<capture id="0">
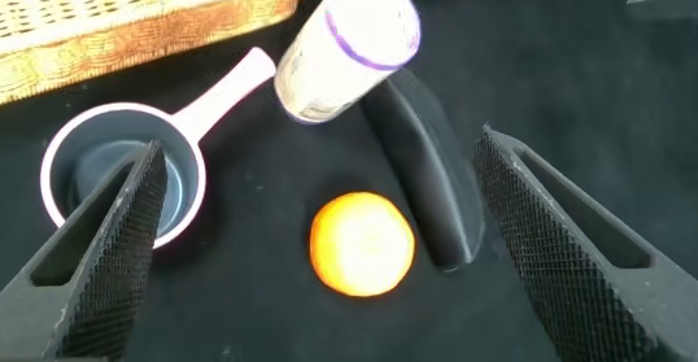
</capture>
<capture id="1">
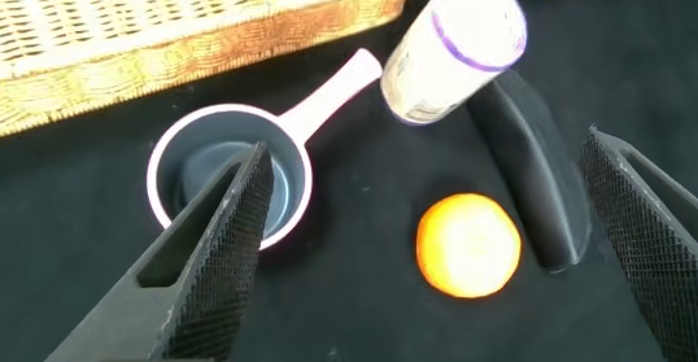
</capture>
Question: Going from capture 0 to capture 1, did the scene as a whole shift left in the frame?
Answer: No.

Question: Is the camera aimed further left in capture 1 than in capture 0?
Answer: Yes.

